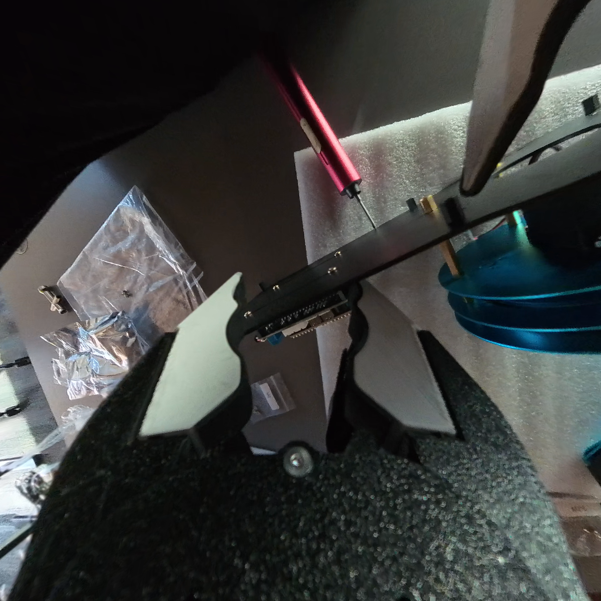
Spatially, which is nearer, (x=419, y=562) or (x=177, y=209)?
(x=419, y=562)

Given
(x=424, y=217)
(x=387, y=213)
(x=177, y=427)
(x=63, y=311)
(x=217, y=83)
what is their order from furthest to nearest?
(x=63, y=311) → (x=217, y=83) → (x=387, y=213) → (x=424, y=217) → (x=177, y=427)

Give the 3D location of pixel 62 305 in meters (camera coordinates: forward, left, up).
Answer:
(0.341, 0.322, -0.007)

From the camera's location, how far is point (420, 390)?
7.0cm

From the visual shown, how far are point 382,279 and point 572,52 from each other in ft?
0.629

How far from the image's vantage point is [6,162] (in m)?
0.136

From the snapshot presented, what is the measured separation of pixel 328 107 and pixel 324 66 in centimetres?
3.2

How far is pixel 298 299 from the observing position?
12.1 centimetres

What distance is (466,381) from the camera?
0.073 meters

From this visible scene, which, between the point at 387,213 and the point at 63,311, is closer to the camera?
the point at 387,213

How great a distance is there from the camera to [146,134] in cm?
26.7

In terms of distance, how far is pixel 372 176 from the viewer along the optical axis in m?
0.213

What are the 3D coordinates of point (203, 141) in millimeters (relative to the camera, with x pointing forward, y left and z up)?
(251, 97, 158)

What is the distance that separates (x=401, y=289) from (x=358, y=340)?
134 millimetres

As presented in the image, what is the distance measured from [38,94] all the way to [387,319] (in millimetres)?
199

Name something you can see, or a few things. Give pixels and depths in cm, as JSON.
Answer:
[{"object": "red pen-shaped screwdriver", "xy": [320, 140], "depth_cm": 20.4}]

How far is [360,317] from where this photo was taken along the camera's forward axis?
0.100 metres

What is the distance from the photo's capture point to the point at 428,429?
0.061 m
